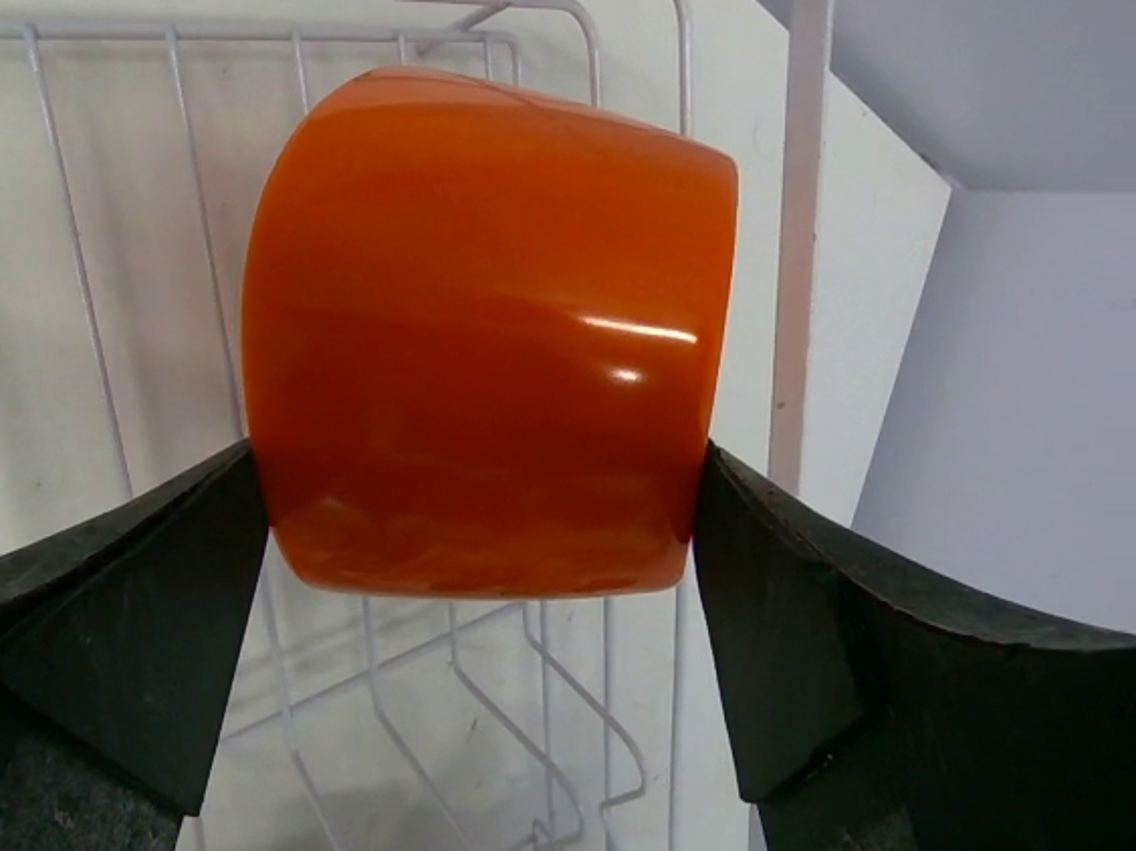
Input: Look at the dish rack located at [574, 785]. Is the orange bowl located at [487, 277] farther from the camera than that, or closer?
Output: closer
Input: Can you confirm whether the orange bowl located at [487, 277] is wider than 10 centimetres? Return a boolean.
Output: False
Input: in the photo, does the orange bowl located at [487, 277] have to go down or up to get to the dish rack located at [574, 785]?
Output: down
